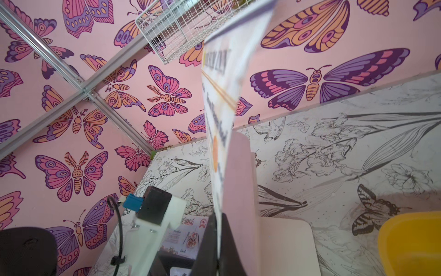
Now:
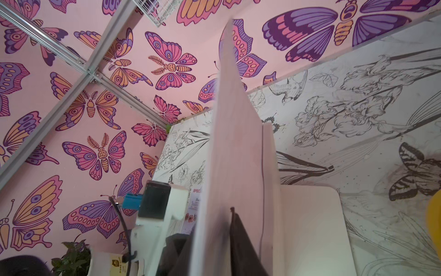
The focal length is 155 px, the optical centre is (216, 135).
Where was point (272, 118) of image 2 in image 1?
[255, 154]
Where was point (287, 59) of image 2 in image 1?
[269, 106]
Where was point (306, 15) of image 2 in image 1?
[285, 75]
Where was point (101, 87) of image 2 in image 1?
[93, 105]
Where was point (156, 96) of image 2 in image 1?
[146, 121]
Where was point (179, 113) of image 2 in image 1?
[167, 140]
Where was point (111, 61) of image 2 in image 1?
[110, 84]
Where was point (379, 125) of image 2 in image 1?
[341, 168]
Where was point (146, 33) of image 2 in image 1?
[149, 66]
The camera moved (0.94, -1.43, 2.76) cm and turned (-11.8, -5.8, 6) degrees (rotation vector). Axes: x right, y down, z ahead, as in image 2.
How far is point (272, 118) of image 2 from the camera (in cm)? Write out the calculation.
Same point in image 1: (255, 154)
Lens distortion: small
With the camera's turn undone = (255, 154) rotated by (11.8, 5.8, -6) degrees = (272, 117)
Disparity in y = 117 - 118 = -1 px, too small to triangulate
Depth by eye ≈ 43.6 cm
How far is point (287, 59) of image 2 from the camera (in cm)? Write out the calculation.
Same point in image 1: (269, 106)
Lens distortion: small, but non-square pixels can throw off triangulation
Depth by eye ≈ 46.6 cm
